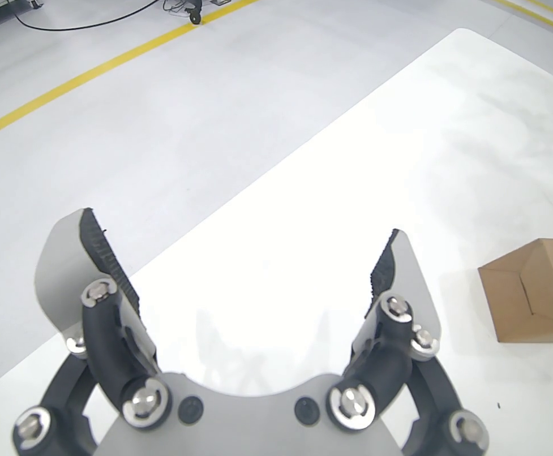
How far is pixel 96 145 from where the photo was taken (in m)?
1.149

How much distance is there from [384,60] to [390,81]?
54.61 inches

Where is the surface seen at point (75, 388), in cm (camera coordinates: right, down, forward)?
(-5.7, 4.6, 7.0)

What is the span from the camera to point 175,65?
4.783 ft

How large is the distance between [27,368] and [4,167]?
1345 millimetres

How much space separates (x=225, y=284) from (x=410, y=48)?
1973 mm

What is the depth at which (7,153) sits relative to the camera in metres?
1.090

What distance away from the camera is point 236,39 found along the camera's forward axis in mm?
1609

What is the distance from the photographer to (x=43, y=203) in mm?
987

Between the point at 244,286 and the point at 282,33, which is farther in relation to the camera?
the point at 282,33

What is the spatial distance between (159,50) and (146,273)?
1.781 meters

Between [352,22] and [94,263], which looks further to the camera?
[352,22]

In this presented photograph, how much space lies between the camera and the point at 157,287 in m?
0.273

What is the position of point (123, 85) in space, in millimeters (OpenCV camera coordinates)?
(-831, -775, 1357)

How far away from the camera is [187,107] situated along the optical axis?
1298 millimetres

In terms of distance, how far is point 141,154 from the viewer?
1143mm

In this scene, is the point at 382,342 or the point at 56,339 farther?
the point at 56,339
